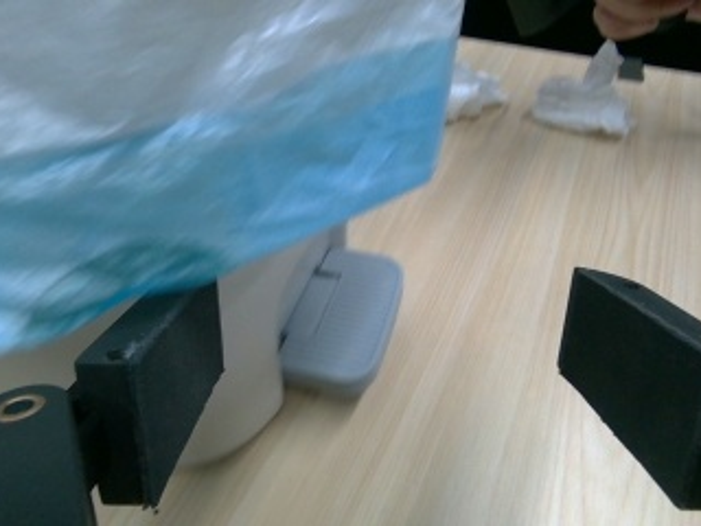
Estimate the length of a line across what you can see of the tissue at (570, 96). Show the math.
Actual size ≈ 6.1 cm
Edges: (535, 103), (615, 88)
Size in pixels = √((615 - 535)² + (103 - 88)²) = 81 px
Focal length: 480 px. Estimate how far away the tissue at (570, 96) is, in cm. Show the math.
Depth = focal length × actual size / size in pixels = 480 × 6.1 / 81 = 36.1 cm
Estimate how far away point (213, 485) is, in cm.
17.8
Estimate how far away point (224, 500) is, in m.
0.173
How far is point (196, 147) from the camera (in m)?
0.092
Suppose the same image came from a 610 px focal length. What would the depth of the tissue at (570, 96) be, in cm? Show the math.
Depth = focal length × actual size / size in pixels = 610 × 6.1 / 81 = 45.9 cm
